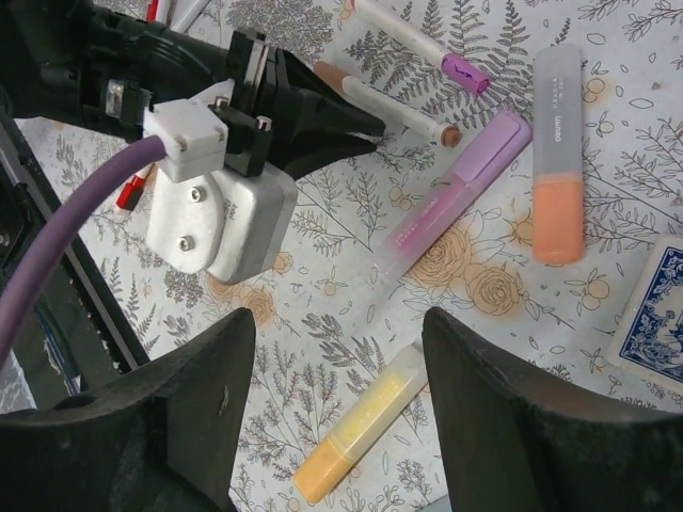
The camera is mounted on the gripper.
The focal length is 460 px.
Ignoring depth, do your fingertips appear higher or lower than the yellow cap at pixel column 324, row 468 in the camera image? Higher.
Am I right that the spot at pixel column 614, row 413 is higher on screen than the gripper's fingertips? No.
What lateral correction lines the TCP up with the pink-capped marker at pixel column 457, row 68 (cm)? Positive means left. -7.0
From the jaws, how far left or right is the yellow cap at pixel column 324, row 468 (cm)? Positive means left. 0.9
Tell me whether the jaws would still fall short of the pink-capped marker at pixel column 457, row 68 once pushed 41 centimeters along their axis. No.
